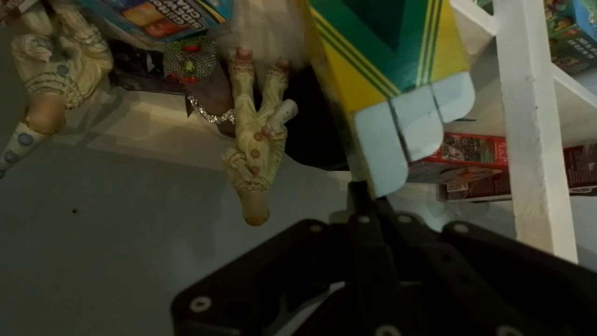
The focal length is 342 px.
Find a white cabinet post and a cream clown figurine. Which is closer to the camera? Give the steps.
White cabinet post: pixel (531, 116), depth ~ 28.9 cm
Cream clown figurine: pixel (258, 134), depth ~ 37.0 cm
Comparison: 28.9 < 37.0
Closer: white cabinet post
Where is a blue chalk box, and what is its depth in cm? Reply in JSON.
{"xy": [163, 19], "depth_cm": 27.4}
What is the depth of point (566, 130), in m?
0.57
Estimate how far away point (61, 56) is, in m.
0.30
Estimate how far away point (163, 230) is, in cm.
50.3
